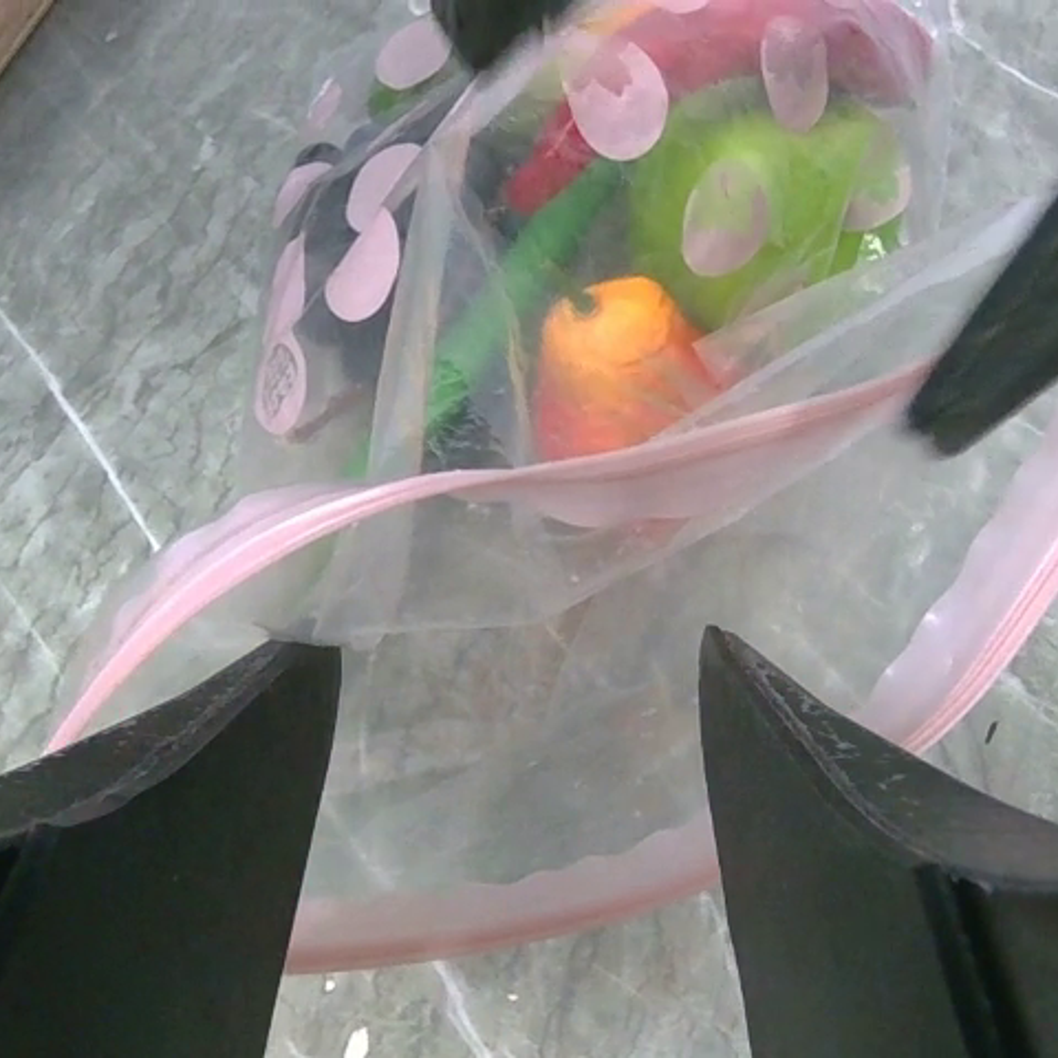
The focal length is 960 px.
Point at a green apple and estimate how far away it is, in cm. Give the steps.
Location: (790, 175)
Endpoints: (767, 111), (767, 303)
Size in the image = 303 − 111 = 192 px
Physical size ≈ 4.8 cm
Depth = focal length × physical size ÷ size in the image = 960 × 4.8 ÷ 192 = 24.0 cm
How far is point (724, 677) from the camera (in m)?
0.124
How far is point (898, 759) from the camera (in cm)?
9.3
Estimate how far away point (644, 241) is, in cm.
23.1
